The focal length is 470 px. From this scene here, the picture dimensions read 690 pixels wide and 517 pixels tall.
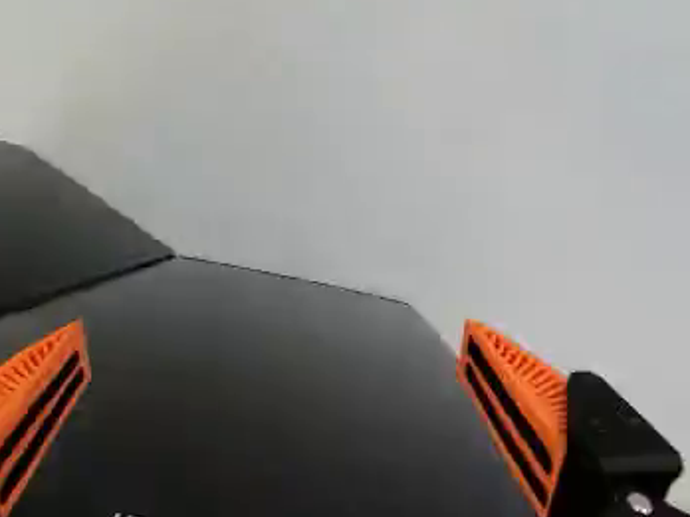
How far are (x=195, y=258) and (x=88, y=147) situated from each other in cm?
32.7

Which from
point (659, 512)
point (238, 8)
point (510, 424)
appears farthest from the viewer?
point (238, 8)

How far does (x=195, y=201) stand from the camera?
923 millimetres

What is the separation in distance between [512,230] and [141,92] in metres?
0.783

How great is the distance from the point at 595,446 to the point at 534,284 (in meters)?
0.890

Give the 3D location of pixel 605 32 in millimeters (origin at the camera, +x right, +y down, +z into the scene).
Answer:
(478, -423, 937)

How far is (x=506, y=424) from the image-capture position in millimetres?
158

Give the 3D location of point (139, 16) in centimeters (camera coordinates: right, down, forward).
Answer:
(-41.5, -49.3, 88.2)

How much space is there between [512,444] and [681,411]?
3.425 ft

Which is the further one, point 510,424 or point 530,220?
point 530,220

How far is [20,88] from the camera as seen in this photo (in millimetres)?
883

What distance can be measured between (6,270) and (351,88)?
68.9 cm

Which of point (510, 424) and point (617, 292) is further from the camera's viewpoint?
point (617, 292)

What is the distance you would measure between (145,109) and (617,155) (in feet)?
3.006

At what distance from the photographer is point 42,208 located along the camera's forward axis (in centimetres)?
64.8

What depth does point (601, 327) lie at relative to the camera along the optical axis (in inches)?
38.79

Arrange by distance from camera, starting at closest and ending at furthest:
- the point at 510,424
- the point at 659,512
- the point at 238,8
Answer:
the point at 659,512 < the point at 510,424 < the point at 238,8

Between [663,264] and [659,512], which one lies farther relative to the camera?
[663,264]

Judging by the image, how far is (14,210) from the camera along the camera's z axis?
0.574m

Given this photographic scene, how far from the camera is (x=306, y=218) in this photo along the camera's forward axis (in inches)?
36.75

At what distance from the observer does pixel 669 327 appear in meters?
0.998

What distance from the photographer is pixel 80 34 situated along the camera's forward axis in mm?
879

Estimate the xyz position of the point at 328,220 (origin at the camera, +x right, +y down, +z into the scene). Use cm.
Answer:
(-3.6, -7.5, 93.8)
